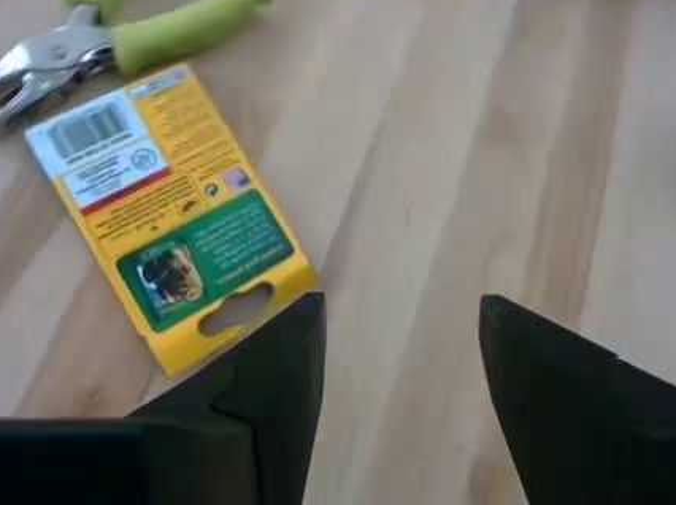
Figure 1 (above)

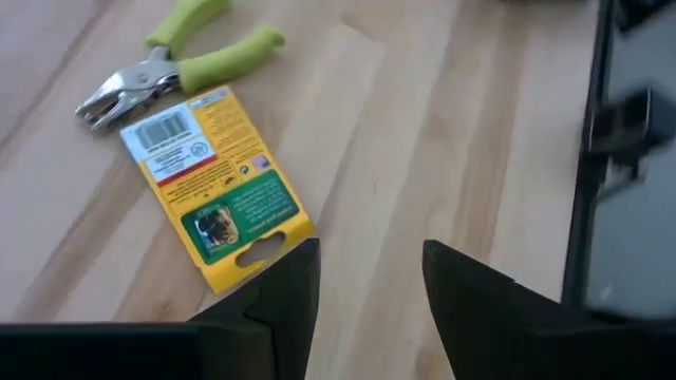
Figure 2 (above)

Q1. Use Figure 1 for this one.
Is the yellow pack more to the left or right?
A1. left

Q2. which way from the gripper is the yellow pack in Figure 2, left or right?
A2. left

